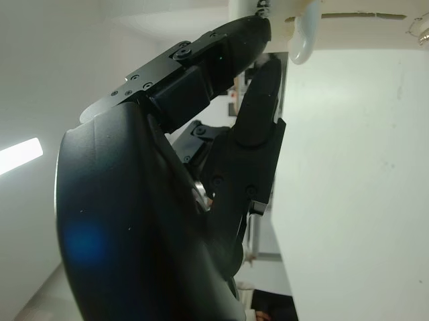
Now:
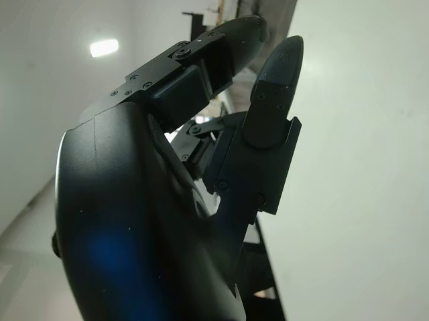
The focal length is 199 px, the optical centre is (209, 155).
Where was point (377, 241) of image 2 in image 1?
[389, 308]
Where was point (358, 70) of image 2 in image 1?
[344, 120]
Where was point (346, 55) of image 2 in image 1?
[332, 106]
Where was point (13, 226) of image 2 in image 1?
[54, 272]
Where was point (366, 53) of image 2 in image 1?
[347, 105]
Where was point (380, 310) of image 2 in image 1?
out of view
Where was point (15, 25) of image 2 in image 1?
[68, 94]
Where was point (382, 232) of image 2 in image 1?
[391, 297]
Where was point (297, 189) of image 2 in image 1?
[314, 240]
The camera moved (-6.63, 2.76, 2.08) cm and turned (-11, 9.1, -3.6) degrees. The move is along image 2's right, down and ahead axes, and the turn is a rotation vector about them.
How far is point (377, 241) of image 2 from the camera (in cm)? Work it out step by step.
In image 1: (389, 308)
Lens distortion: too large to triangulate
Depth ≈ 26.6 cm
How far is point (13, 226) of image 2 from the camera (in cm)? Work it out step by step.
In image 1: (54, 272)
Lens distortion: too large to triangulate
Depth ≈ 278.3 cm
